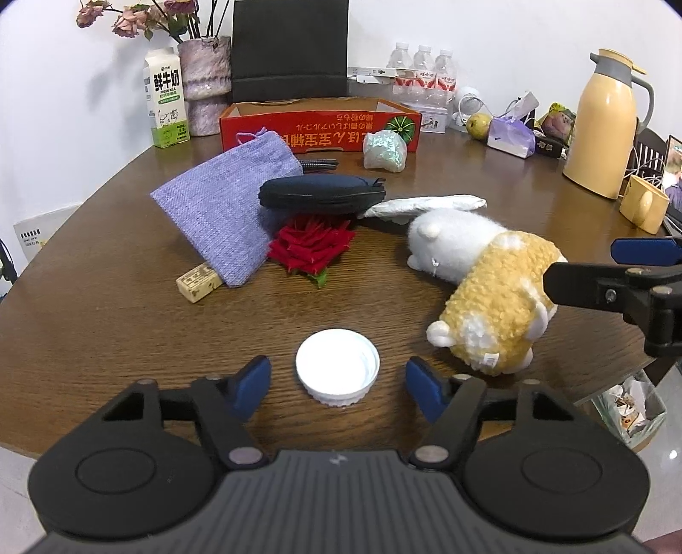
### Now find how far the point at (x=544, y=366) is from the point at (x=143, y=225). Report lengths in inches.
15.1 in

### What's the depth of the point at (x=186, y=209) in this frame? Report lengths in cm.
20.4 cm

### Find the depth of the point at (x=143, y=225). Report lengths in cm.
29.5 cm

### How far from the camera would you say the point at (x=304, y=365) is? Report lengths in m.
0.150 m

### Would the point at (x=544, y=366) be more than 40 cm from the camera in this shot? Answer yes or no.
no

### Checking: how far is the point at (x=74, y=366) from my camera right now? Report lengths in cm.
15.1 cm

